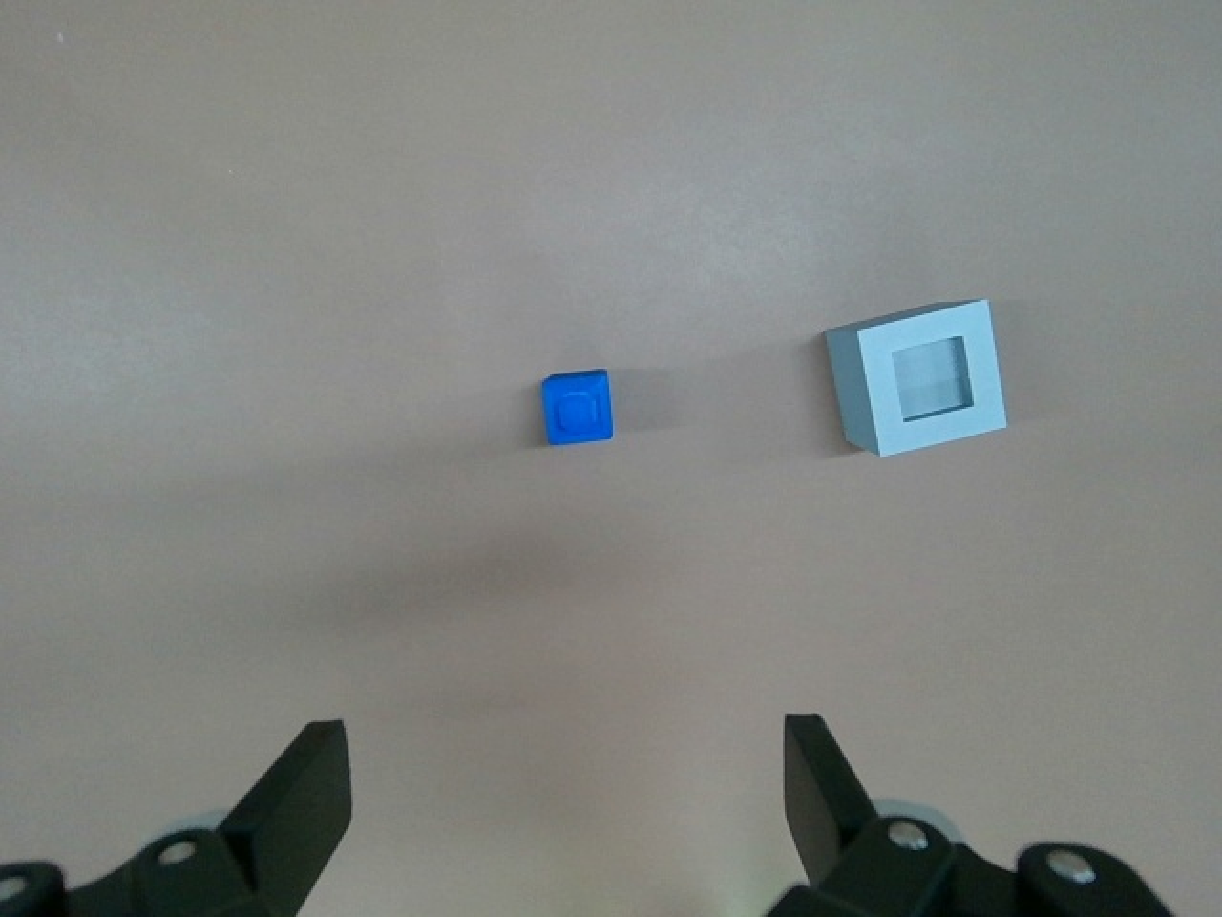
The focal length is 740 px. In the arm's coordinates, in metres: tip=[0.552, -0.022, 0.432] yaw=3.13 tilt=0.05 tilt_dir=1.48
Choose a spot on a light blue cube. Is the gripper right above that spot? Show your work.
Light blue cube: at (919, 379)
Going straight down, the gripper lands at: (609, 444)
Gap right in the image: about 0.217 m
Gap up in the image: about 0.040 m
Image right, in the arm's axes = (cos(yaw), sin(yaw)) = (cos(3.13), sin(3.13)) = (-1.000, 0.012)
Image up, in the arm's axes = (-sin(yaw), cos(yaw)) = (-0.012, -1.000)
Move = gap right * image right + gap up * image up = 0.217 * (-1.000, 0.012) + 0.040 * (-0.012, -1.000) = (-0.217, -0.037) m
Target = tip + move = (0.552, -0.022) + (-0.217, -0.037) = (0.335, -0.059) m
Length of the move = sqrt((-0.217)^2 + (-0.037)^2) = 0.220 m
Lined up (within 0.02 m)? 0.220 >= 0.02, so no
